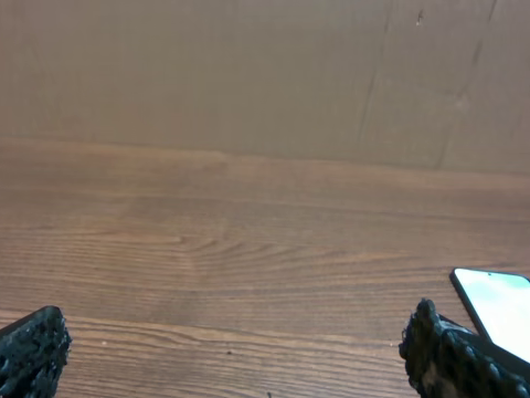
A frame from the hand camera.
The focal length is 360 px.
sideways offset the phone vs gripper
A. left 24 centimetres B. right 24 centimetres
B.
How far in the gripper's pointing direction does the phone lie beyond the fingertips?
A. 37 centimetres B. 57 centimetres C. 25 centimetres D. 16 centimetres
D.
